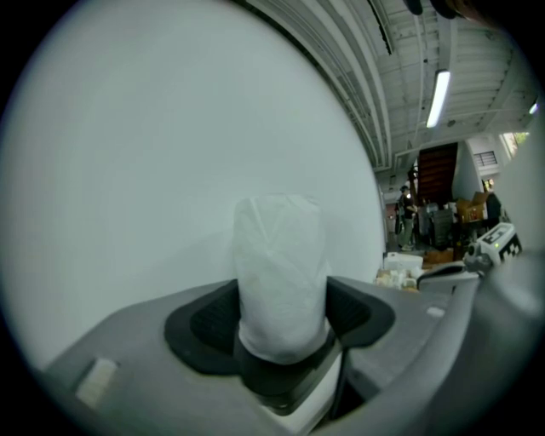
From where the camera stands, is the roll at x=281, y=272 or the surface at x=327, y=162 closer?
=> roll at x=281, y=272
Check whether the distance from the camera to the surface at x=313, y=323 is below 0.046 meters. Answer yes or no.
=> no
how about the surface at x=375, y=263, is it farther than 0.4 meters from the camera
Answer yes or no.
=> yes
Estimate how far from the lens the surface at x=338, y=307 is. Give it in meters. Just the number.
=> 0.063
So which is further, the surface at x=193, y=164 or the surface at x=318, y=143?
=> surface at x=318, y=143
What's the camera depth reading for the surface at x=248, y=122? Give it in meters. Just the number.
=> 0.160
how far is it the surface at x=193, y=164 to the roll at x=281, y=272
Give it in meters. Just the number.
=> 0.125
